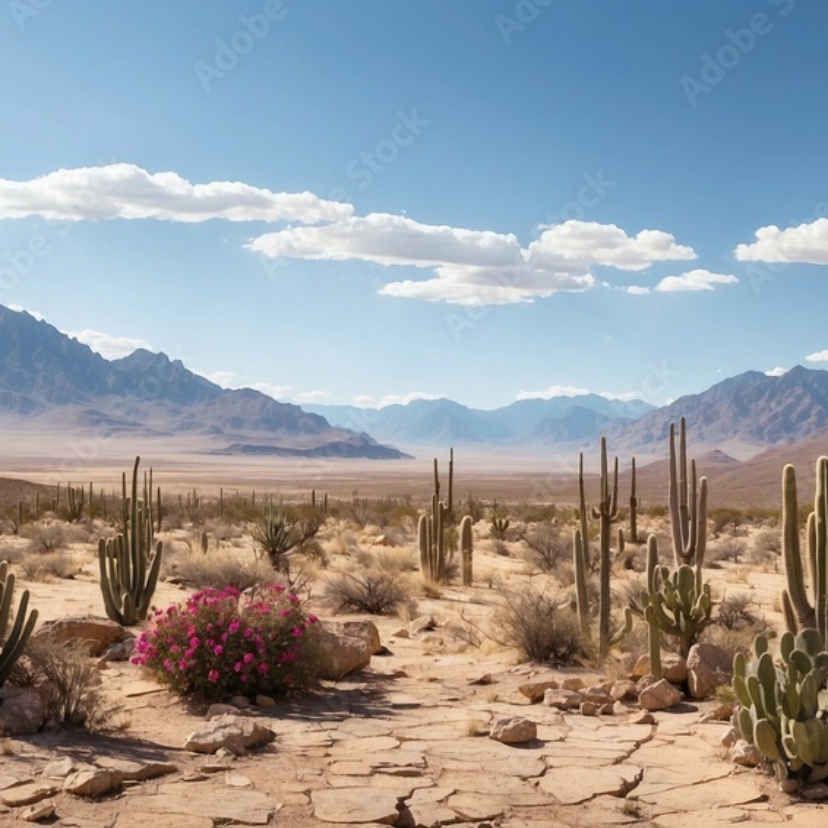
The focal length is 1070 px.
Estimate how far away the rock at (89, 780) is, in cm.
690.4
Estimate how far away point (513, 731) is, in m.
8.55
